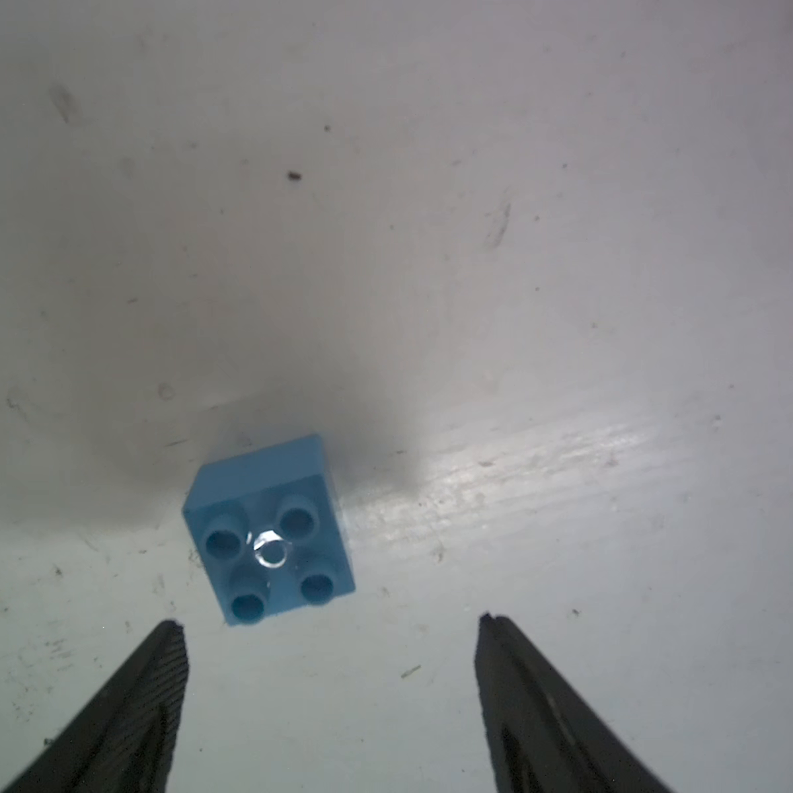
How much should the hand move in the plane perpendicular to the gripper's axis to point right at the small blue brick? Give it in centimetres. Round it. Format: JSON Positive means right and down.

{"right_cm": -2, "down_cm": -2}

